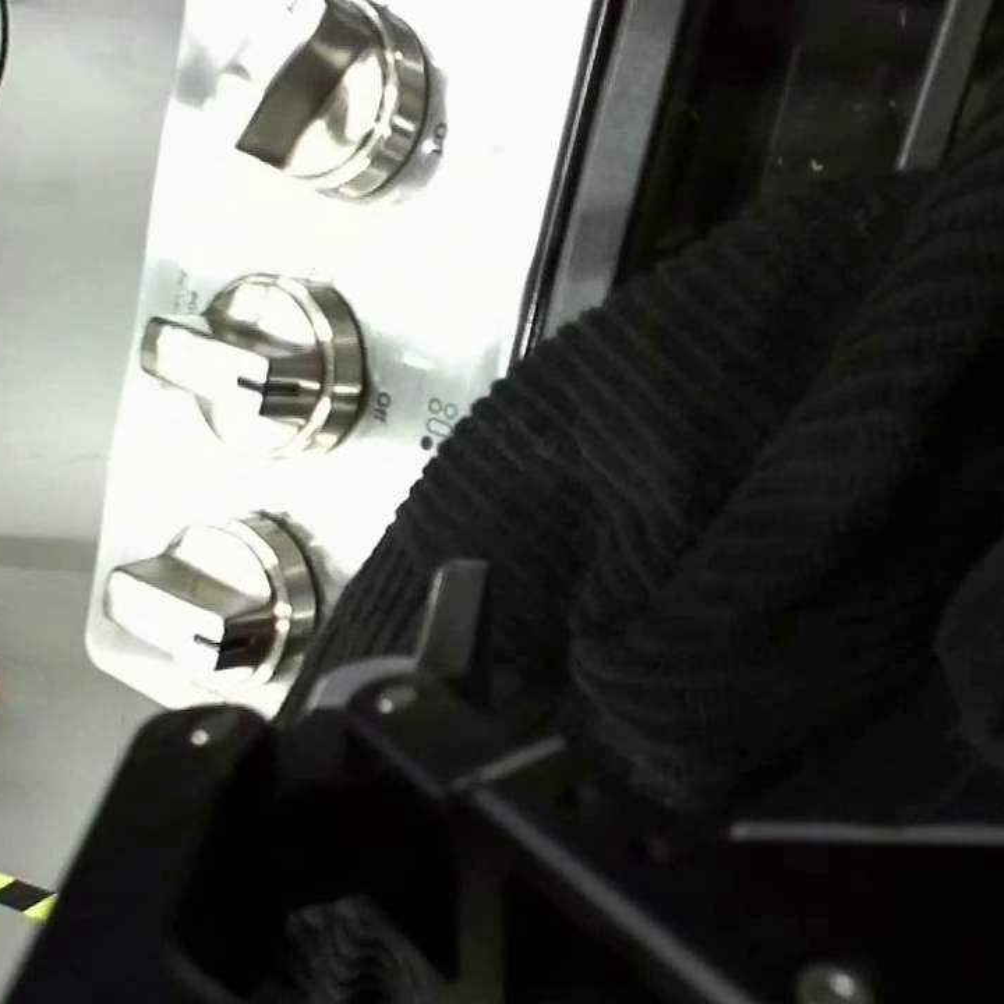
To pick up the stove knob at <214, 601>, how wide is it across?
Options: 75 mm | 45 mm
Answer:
45 mm
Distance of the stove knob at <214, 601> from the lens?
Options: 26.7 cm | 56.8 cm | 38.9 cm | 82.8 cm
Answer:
26.7 cm
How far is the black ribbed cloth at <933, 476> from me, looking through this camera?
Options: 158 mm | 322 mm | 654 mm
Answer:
158 mm
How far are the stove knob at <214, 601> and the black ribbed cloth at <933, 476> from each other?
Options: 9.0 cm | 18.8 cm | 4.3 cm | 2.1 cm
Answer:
18.8 cm
